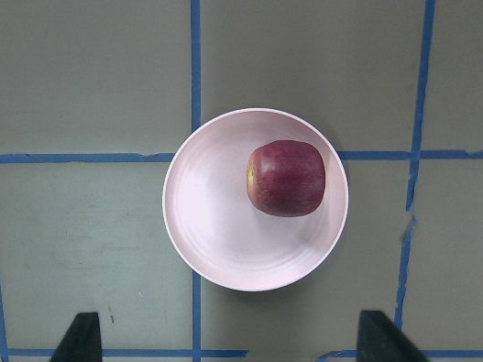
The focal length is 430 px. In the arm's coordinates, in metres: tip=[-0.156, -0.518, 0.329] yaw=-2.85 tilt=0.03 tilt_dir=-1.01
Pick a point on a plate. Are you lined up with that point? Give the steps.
Plate: pixel (246, 249)
Going straight down, the gripper lands at: (216, 202)
Offset right in the image: about 0.032 m
Offset up in the image: about -0.056 m
Image right, in the arm's axes = (cos(yaw), sin(yaw)) = (cos(-2.85), sin(-2.85)) = (-0.958, -0.287)
Image up, in the arm's axes = (-sin(yaw), cos(yaw)) = (0.287, -0.958)
Move = offset right * image right + offset up * image up = 0.032 * (-0.958, -0.287) + (-0.056) * (0.287, -0.958) = (-0.047, 0.044) m
Goal = tip + move = (-0.156, -0.518) + (-0.047, 0.044) = (-0.203, -0.474) m
Length of the move = sqrt((-0.047)^2 + 0.044^2) = 0.064 m
Lined up (within 0.02 m)? 0.064 >= 0.02, so no
